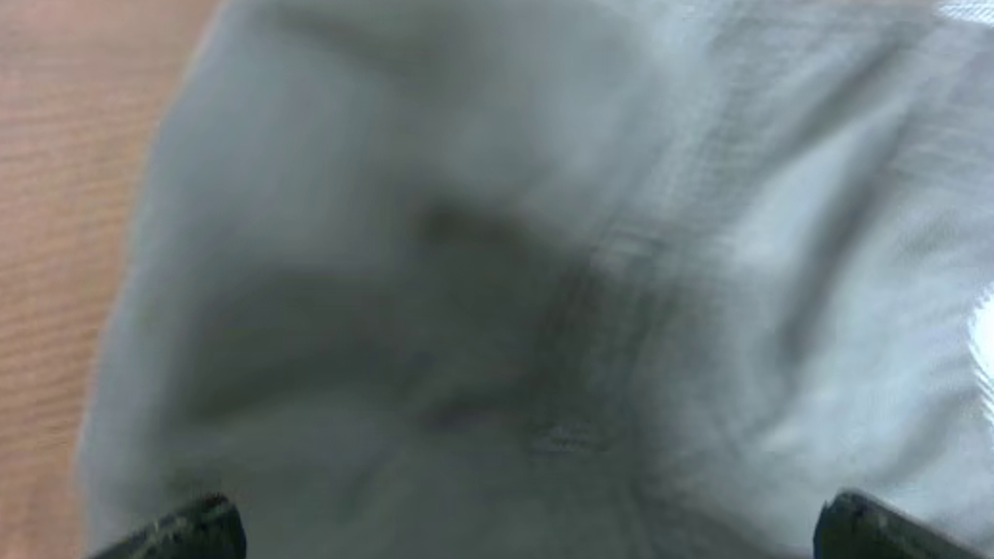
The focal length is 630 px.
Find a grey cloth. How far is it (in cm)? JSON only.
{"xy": [591, 216], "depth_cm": 22.2}
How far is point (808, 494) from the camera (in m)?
0.201
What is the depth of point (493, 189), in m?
0.223
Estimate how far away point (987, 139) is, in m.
0.244
